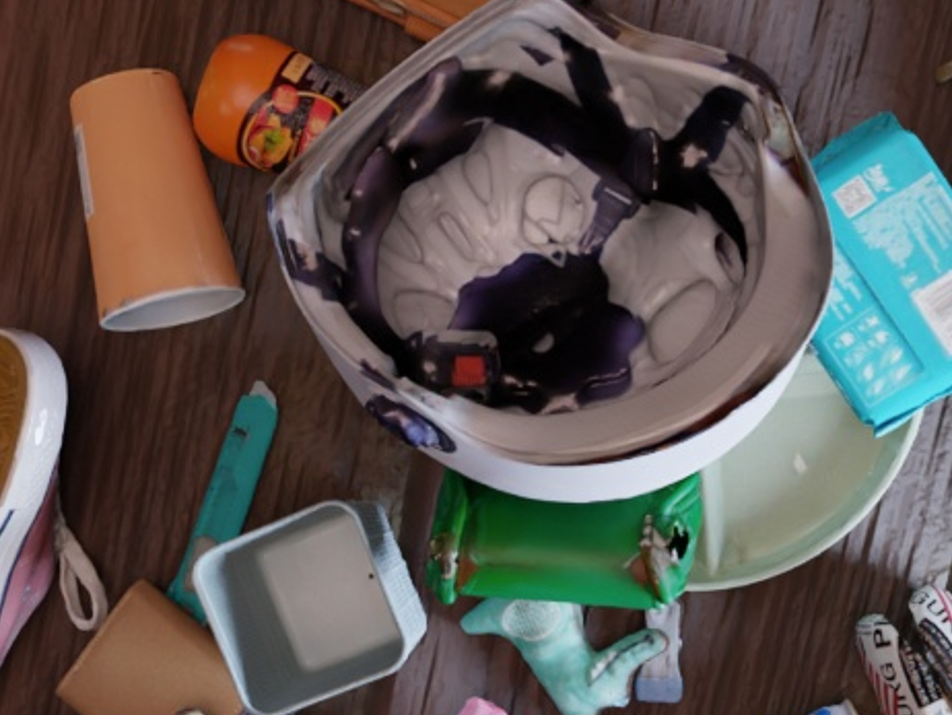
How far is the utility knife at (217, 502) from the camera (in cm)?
103.3
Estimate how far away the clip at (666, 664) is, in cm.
98.8
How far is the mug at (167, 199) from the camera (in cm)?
99.5
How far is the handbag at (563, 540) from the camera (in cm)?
91.7
